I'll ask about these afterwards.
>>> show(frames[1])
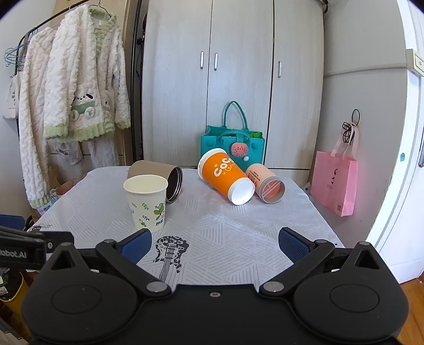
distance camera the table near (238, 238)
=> 308 mm
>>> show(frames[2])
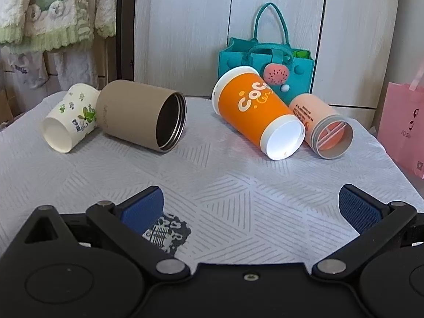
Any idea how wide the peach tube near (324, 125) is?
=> 53 mm
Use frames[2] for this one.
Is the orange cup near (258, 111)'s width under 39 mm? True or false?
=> false
